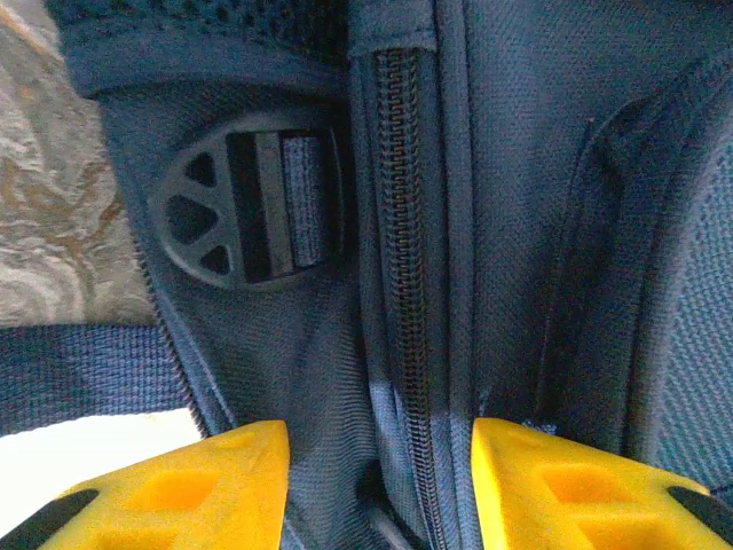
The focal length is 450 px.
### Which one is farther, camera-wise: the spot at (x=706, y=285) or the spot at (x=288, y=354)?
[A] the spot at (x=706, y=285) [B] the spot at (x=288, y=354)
B

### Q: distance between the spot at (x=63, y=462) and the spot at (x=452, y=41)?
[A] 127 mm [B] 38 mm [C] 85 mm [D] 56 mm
A

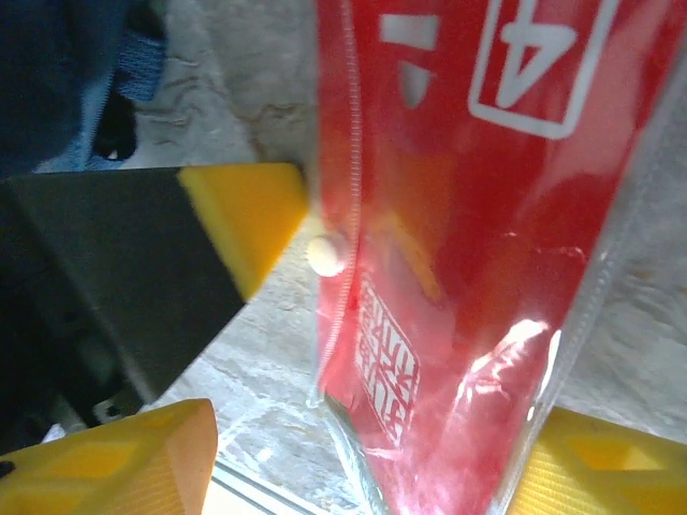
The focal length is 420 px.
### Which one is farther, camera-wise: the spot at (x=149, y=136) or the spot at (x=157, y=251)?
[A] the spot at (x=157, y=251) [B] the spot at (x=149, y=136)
B

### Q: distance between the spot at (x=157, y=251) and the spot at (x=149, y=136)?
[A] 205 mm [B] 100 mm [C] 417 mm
B

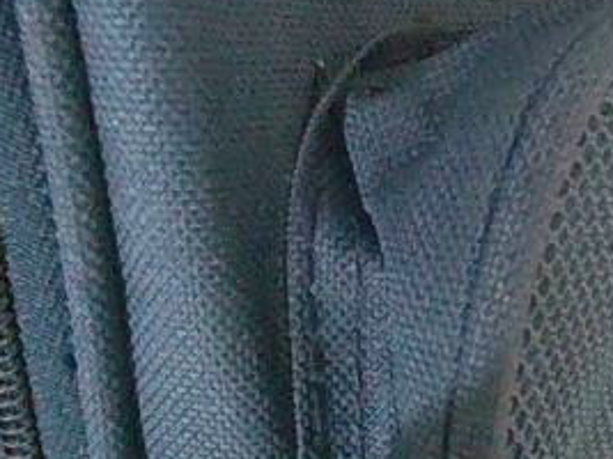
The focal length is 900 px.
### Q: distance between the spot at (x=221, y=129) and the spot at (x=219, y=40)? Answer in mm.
9 mm

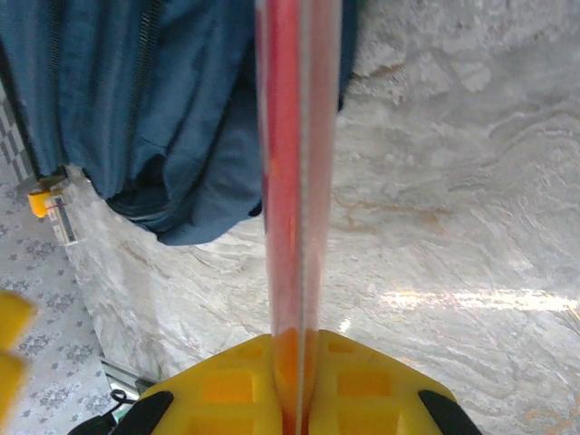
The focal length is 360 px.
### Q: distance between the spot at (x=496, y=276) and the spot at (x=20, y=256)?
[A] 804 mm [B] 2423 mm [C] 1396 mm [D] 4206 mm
A

